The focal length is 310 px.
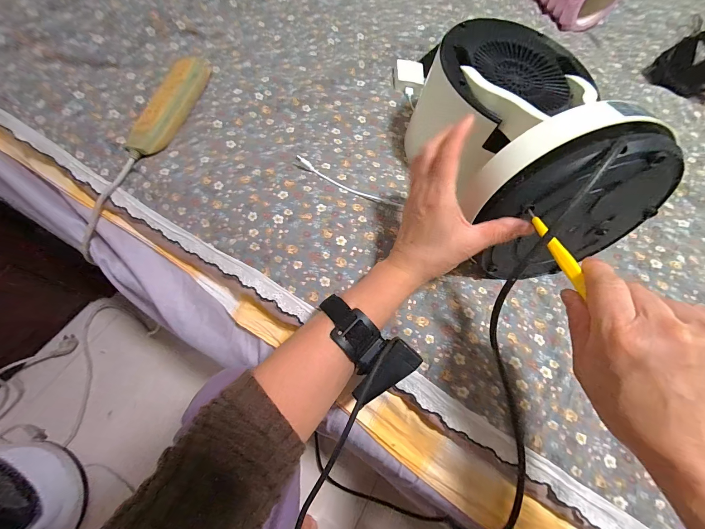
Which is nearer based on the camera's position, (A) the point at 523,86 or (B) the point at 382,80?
(A) the point at 523,86

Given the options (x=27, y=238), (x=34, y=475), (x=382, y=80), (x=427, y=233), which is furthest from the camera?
(x=34, y=475)

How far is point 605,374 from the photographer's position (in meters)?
0.185

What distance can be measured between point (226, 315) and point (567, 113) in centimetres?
42.6

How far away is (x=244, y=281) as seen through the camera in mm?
370

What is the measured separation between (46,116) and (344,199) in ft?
1.370

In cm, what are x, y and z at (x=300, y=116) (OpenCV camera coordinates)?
(-7.8, -22.0, 45.6)

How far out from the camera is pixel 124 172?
1.365 feet

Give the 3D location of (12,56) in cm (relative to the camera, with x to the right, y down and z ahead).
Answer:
(-44.6, -27.2, 40.1)

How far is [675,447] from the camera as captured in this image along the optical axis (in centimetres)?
16.9

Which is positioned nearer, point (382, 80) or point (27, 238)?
point (382, 80)

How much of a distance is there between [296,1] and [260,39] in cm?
12.0

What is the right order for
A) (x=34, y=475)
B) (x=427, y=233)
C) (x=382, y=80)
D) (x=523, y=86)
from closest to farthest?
(x=427, y=233), (x=523, y=86), (x=382, y=80), (x=34, y=475)

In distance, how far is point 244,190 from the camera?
383 mm

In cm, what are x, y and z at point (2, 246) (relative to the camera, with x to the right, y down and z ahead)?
(-66.6, -3.5, 58.2)

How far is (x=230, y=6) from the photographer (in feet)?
1.744

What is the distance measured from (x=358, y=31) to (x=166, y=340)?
867 millimetres

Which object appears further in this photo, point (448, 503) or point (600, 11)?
point (600, 11)

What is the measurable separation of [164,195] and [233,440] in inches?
12.73

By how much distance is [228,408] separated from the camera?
0.784ft

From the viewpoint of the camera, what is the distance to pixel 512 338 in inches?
13.40

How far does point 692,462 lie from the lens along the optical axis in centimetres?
16.5

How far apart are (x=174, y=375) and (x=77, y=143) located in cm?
64.8
